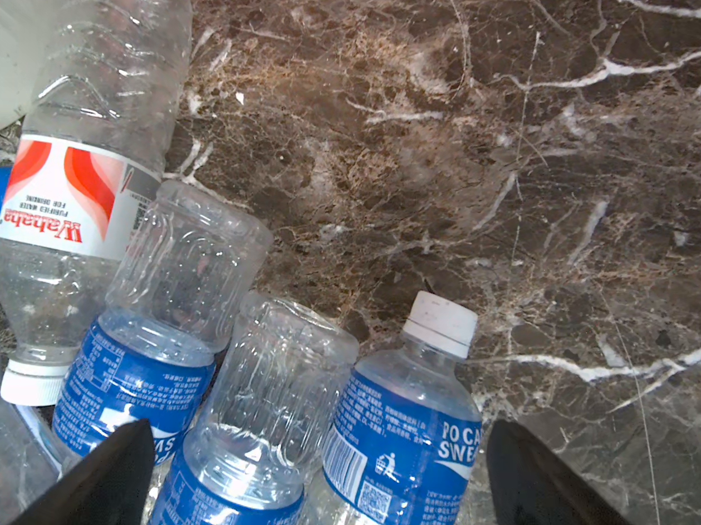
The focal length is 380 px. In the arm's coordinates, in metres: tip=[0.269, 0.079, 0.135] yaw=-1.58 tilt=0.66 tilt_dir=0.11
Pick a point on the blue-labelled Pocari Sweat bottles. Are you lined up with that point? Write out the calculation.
Blue-labelled Pocari Sweat bottles: pixel (401, 439)
Going straight down, the gripper lands at: (327, 384)
Error right in the picture: about 0.030 m
Error up in the picture: about -0.018 m
Picture right, in the arm's axes = (cos(yaw), sin(yaw)) = (cos(-1.58), sin(-1.58)) = (-0.009, -1.000)
Picture up, in the arm's axes = (-sin(yaw), cos(yaw)) = (1.000, -0.009)
Move = error right * picture right + error up * picture up = 0.030 * (-0.009, -1.000) + (-0.018) * (1.000, -0.009) = (-0.018, -0.030) m
Target = tip + move = (0.269, 0.079) + (-0.018, -0.030) = (0.251, 0.049) m
Length of the move = sqrt((-0.018)^2 + (-0.030)^2) = 0.035 m
Lined up (within 0.02 m)? 0.035 >= 0.02, so no
